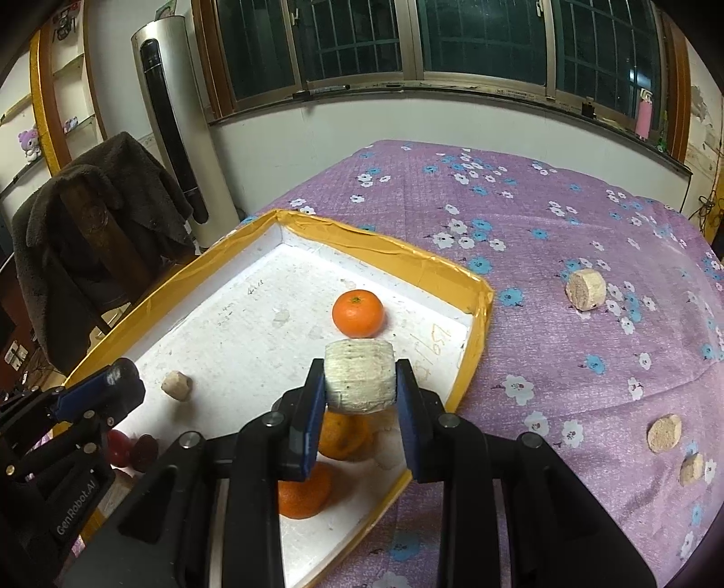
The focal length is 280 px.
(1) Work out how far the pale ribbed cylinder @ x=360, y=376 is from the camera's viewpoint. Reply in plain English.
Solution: Depth: 10.1 centimeters.
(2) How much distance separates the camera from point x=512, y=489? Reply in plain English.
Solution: It's roughly 5.3 centimeters from the lens.
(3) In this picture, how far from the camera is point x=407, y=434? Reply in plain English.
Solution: Maybe 8.1 centimeters.
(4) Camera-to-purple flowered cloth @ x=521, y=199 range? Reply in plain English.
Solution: That's 32.4 centimeters.
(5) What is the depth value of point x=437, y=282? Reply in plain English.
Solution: Point x=437, y=282 sits about 19.2 centimeters away.
